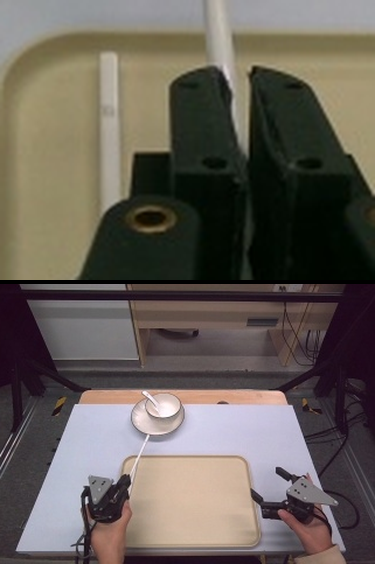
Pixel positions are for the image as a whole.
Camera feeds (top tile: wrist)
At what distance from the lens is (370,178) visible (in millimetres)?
229

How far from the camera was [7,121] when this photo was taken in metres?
0.209

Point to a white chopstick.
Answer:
[216, 1]

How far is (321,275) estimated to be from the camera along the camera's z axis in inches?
3.20

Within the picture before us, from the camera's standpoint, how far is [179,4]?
0.927 feet

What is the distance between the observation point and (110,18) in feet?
0.878

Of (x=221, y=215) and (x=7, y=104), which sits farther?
(x=7, y=104)

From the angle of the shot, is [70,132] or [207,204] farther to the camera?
[70,132]

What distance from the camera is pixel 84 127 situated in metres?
0.221

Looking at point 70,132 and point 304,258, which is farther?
point 70,132

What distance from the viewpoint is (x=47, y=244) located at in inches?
7.39

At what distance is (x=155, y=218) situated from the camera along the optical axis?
0.074m

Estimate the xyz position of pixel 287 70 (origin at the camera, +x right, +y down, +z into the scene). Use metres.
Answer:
(0.042, -0.030, 0.261)

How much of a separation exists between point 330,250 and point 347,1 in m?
0.251

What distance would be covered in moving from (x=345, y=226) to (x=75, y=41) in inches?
7.14

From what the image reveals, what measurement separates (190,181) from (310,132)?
0.019 m

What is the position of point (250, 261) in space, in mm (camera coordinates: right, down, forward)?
(9, 17, 92)

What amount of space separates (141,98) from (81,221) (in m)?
0.059
